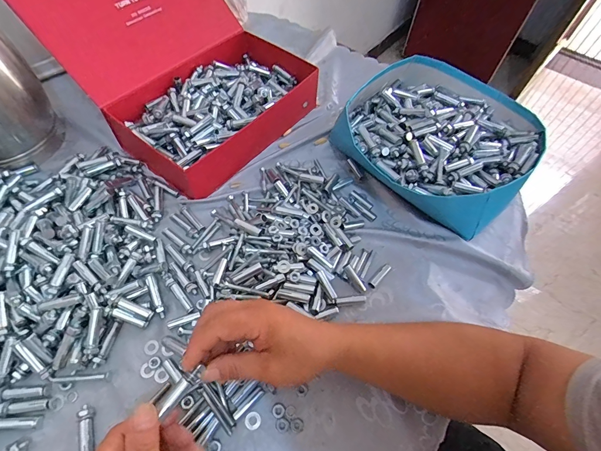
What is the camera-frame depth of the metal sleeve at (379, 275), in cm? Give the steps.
Opposite edges: (389, 264), (370, 287)
Actual size across the line of sight ≈ 4.0 cm
Size in pixels = √((389 - 370)² + (287 - 264)²) = 30 px
Focal length ≈ 330 px
Distance = focal length · actual size / size in pixels = 330 · 4.0 / 30 = 44.0 cm
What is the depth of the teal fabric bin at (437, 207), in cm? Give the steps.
Opposite edges: (363, 84), (517, 194)
Actual size across the line of sight ≈ 30.3 cm
Size in pixels = √((517 - 363)² + (194 - 84)²) = 189 px
Distance = focal length · actual size / size in pixels = 330 · 30.3 / 189 = 52.9 cm
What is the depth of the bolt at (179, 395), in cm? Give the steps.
Opposite edges: (203, 367), (158, 412)
Actual size across the line of sight ≈ 5.6 cm
Size in pixels = √((203 - 158)² + (412 - 367)²) = 64 px
Distance = focal length · actual size / size in pixels = 330 · 5.6 / 64 = 28.9 cm
